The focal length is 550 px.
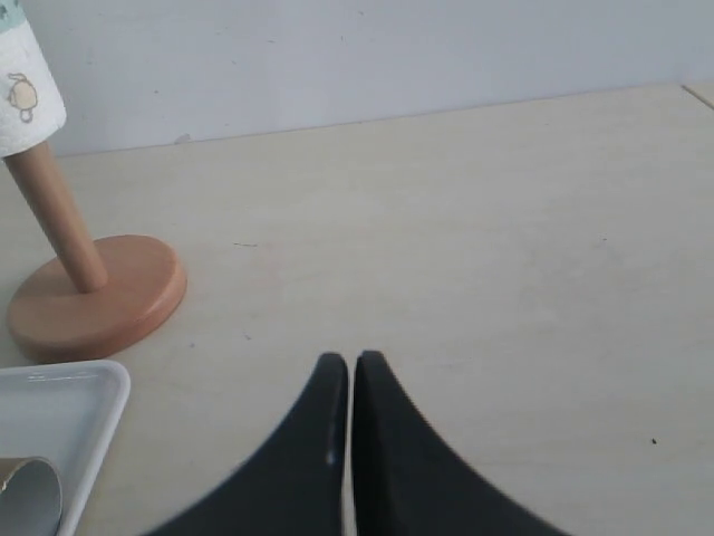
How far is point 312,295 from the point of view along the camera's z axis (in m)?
0.412

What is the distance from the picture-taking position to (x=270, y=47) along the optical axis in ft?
1.977

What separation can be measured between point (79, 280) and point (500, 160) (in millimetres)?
386

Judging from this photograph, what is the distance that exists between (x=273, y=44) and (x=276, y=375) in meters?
0.393

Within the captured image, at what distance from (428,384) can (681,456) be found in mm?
131

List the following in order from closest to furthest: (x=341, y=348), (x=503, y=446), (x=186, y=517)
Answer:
(x=186, y=517)
(x=503, y=446)
(x=341, y=348)

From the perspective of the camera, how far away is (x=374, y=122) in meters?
0.655

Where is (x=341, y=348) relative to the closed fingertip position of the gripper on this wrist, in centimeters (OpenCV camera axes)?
(-0.8, 3.7, 24.3)

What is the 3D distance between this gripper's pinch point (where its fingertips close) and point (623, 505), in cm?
20.8

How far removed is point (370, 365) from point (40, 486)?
0.813ft

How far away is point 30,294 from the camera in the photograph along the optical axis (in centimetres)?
42.3

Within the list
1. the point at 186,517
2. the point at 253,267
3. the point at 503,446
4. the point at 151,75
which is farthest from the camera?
the point at 151,75

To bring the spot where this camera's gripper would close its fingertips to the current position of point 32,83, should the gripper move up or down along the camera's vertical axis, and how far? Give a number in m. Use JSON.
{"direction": "up", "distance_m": 0.115}

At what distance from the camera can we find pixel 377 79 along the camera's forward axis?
62.5 cm

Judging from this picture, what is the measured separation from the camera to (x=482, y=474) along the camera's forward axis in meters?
0.281

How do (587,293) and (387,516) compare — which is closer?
(387,516)

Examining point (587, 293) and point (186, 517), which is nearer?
point (186, 517)

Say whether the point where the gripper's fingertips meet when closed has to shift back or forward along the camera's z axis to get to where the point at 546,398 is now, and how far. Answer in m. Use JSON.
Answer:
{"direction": "forward", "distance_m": 0.192}

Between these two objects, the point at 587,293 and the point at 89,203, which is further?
the point at 89,203

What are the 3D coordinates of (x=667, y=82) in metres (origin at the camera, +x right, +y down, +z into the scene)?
(0.354, -0.185, 0.631)

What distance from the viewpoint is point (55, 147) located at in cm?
67.4

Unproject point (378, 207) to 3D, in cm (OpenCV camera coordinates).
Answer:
(2.1, -3.4, 50.0)

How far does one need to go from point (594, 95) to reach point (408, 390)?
46.6cm

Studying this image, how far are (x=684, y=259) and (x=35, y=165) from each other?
17.34 inches

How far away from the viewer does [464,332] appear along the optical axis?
1.186ft

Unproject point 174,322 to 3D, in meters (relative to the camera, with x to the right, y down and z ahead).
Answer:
(-0.133, 0.057, 0.407)

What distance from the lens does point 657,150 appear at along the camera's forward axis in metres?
0.519
